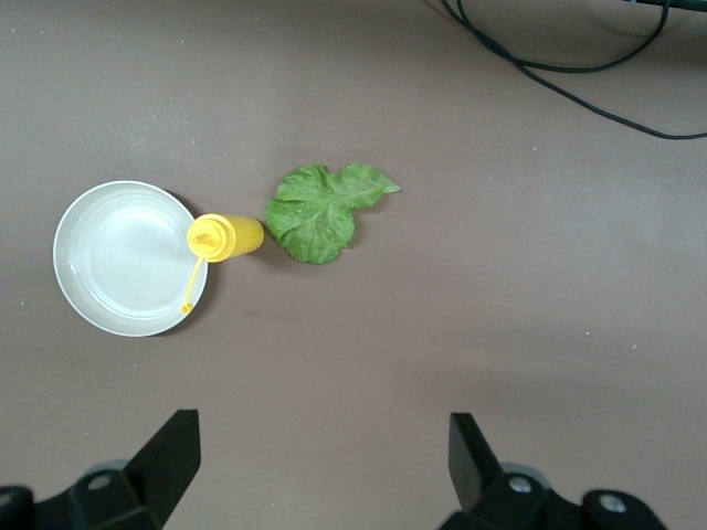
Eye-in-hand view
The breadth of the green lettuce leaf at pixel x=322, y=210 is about 14.5 cm.
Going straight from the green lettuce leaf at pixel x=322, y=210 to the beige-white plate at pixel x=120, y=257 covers 27.3 cm.
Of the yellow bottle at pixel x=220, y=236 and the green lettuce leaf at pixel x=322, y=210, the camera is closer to the yellow bottle.
